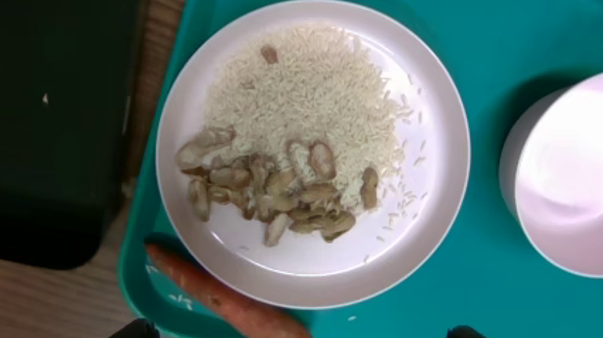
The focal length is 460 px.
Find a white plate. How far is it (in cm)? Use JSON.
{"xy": [307, 273], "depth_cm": 30.7}
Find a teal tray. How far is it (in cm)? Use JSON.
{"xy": [534, 19], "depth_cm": 28.1}
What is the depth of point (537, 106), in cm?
27.0
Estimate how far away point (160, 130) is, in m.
0.265
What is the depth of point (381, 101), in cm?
28.2
